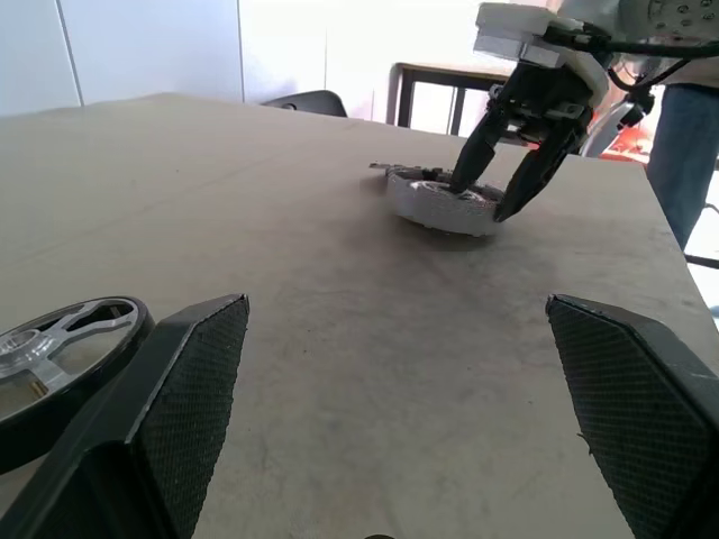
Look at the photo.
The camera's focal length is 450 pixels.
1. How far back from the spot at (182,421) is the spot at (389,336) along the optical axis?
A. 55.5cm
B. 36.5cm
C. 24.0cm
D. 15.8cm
D
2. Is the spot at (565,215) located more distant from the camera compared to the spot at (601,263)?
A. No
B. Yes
B
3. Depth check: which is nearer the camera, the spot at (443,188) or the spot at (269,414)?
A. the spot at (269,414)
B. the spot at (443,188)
A
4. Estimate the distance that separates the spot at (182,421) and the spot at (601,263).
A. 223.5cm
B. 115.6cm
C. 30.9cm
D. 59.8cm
C
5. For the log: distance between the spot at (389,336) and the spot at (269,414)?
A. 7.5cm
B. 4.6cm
A
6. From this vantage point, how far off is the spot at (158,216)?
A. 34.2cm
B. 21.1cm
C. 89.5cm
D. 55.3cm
A
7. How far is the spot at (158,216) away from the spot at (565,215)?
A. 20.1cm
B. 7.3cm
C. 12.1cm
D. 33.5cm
D
